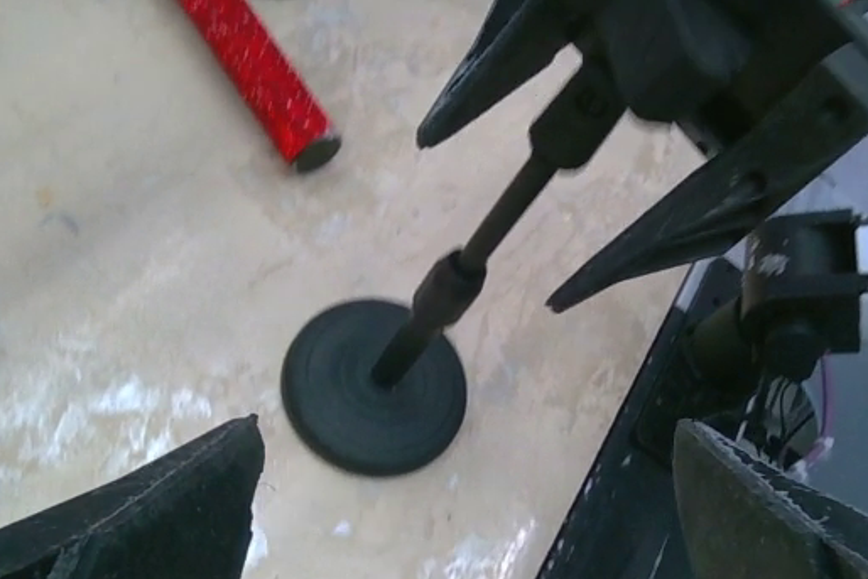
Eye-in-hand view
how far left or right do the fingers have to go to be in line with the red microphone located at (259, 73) Approximately 14.8 centimeters left.
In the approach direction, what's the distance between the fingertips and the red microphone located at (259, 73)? 34.2 centimeters or so.
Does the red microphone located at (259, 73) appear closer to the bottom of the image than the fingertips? No.
